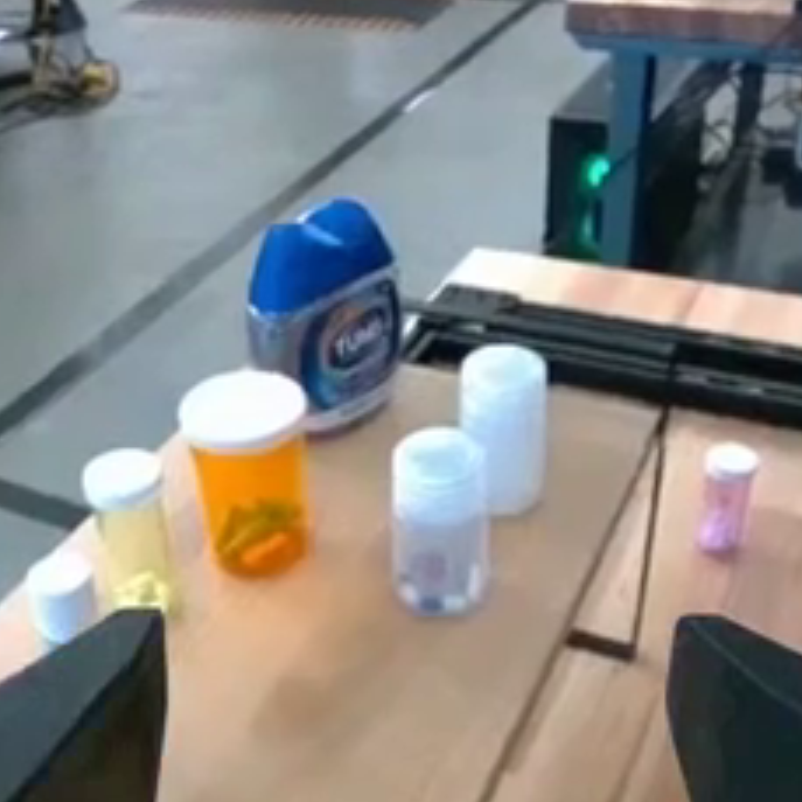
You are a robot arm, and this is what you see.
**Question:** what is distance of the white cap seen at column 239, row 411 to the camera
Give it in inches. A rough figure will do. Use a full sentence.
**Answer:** The estimated depth of the white cap seen at column 239, row 411 from the camera is 16 in.

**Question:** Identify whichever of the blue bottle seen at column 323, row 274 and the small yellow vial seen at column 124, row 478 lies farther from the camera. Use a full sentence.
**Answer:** Of the blue bottle seen at column 323, row 274 and the small yellow vial seen at column 124, row 478, the more remote from the camera is the blue bottle.

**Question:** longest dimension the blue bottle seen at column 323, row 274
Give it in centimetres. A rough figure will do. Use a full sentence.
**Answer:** At full length, the blue bottle seen at column 323, row 274 measures close to 9 cm.

